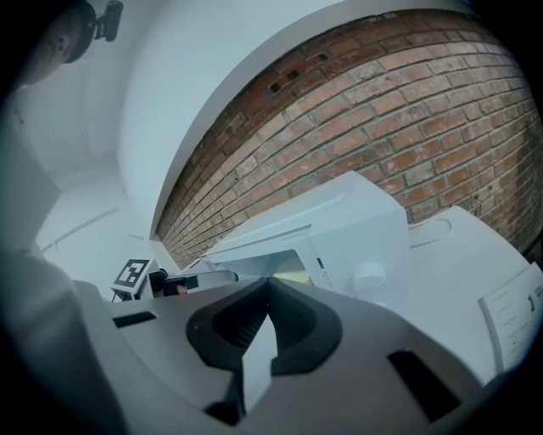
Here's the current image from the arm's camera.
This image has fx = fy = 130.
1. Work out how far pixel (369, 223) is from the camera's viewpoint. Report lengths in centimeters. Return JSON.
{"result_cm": 10.1}
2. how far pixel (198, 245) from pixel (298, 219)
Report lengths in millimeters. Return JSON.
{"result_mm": 1077}
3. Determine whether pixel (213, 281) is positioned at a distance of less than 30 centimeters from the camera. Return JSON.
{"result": true}
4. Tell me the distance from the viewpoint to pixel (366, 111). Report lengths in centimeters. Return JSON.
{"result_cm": 26.3}
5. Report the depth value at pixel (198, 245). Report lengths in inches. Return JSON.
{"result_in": 39.4}
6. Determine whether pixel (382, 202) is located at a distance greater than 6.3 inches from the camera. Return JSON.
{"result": false}
